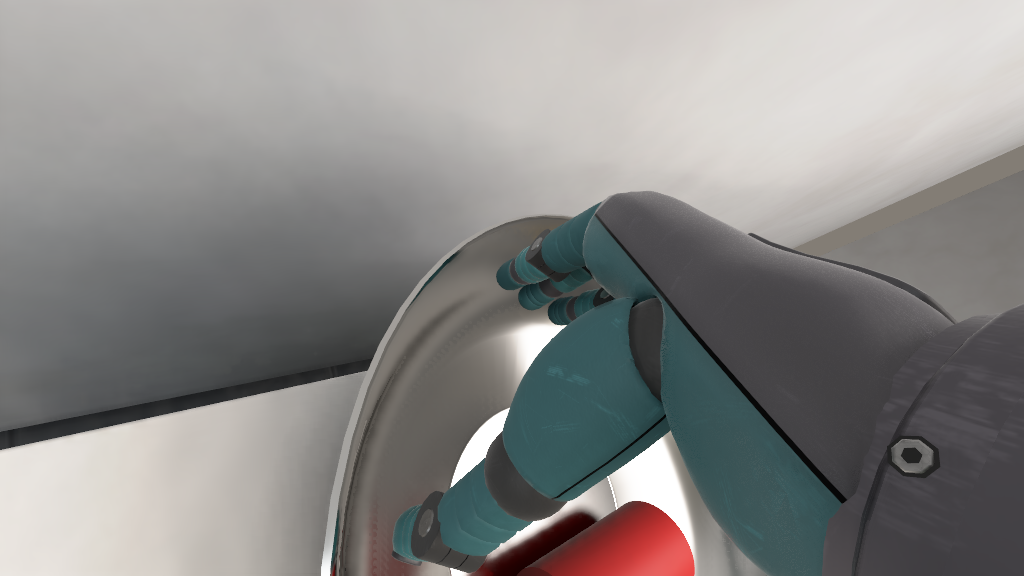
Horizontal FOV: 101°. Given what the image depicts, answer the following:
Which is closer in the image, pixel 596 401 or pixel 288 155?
pixel 596 401

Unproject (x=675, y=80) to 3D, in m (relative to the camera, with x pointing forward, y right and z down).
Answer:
(0.405, 0.155, -0.196)

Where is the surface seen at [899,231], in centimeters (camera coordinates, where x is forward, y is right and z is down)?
(339.8, 308.0, -44.9)

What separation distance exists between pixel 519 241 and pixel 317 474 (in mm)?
163

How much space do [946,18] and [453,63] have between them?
564mm

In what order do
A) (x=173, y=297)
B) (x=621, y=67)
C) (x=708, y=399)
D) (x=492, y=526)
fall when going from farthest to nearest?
(x=173, y=297) > (x=621, y=67) > (x=492, y=526) > (x=708, y=399)

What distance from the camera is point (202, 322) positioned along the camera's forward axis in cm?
54.6

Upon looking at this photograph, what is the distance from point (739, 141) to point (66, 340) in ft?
2.806

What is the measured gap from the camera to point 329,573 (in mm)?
114

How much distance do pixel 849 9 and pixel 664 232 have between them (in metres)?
0.477

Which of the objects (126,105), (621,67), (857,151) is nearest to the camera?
(126,105)

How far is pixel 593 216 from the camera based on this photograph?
0.416 feet

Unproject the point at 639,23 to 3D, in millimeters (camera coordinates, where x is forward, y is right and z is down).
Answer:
(320, 96, -198)

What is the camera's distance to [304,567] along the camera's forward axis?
0.658ft

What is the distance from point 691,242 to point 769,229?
4.701ft

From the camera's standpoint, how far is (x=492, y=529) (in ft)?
0.344

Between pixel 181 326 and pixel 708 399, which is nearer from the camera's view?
pixel 708 399

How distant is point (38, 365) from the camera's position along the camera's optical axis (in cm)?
50.3

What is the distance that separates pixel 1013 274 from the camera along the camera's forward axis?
2988mm

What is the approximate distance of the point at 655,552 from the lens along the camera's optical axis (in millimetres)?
252

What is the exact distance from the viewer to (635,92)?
40.1 centimetres

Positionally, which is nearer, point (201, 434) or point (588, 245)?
point (588, 245)

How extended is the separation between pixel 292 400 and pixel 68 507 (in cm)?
8.6
